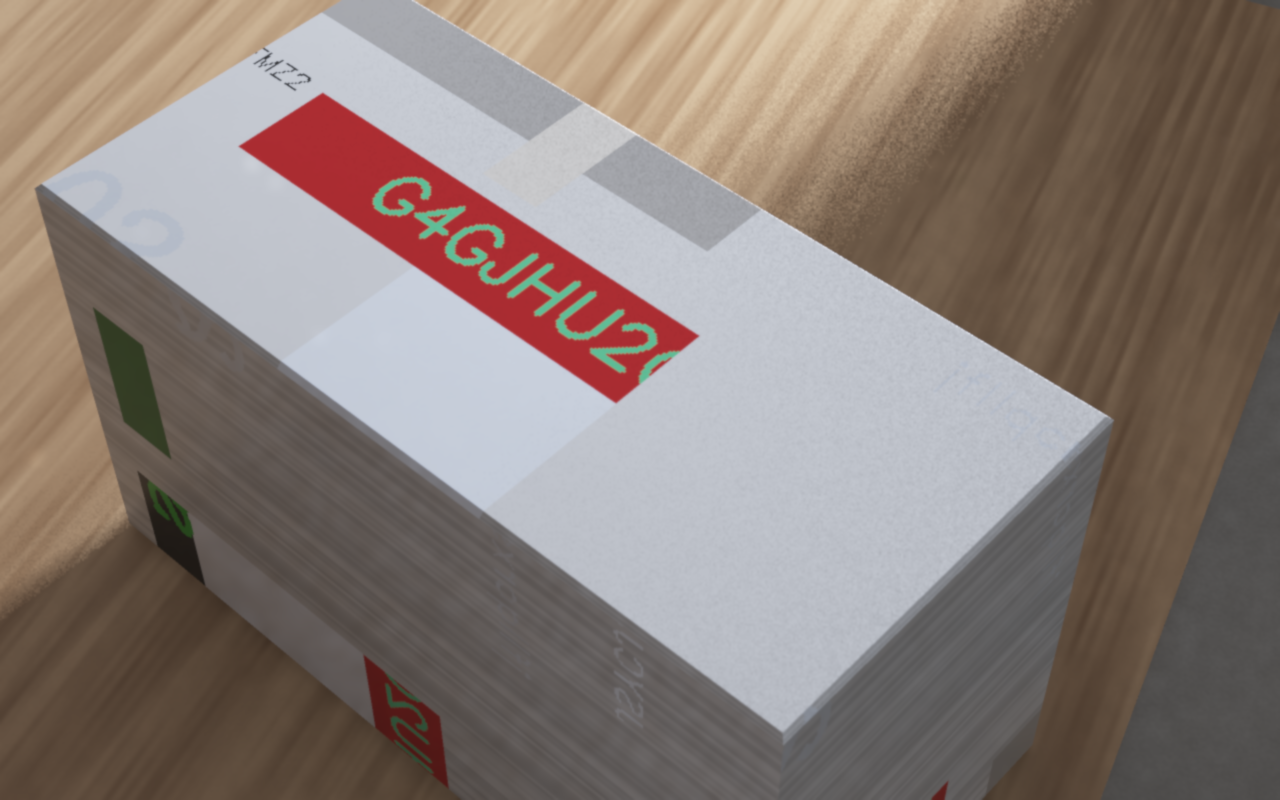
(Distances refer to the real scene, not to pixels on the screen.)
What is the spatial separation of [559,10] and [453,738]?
187mm

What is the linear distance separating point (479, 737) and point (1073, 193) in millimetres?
171

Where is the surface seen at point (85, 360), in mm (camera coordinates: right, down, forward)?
(-82, -6, 312)

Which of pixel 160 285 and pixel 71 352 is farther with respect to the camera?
pixel 71 352

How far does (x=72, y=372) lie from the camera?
0.36 m

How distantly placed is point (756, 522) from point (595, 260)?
0.158ft

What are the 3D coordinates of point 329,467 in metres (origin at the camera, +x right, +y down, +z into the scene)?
(-0.040, 0.009, 0.271)

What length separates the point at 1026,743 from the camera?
12.19 inches

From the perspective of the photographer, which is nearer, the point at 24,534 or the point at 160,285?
the point at 160,285

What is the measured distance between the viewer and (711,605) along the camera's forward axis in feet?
0.79

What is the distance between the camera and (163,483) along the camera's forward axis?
12.54 inches

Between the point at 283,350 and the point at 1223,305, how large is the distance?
0.606 ft

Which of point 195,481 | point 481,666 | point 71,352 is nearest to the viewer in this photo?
point 481,666

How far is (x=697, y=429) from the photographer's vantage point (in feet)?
0.84

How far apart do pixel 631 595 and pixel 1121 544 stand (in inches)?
4.96

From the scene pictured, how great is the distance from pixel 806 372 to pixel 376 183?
66 millimetres

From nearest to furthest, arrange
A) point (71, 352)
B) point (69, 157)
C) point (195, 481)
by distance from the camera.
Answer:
point (195, 481), point (71, 352), point (69, 157)

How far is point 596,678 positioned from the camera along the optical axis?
0.25 metres

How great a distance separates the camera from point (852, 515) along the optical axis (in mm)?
248

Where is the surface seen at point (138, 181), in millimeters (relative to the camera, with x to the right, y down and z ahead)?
(-68, -30, 287)

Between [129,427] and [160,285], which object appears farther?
[129,427]

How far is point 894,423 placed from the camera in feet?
0.84

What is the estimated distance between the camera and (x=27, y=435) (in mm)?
354
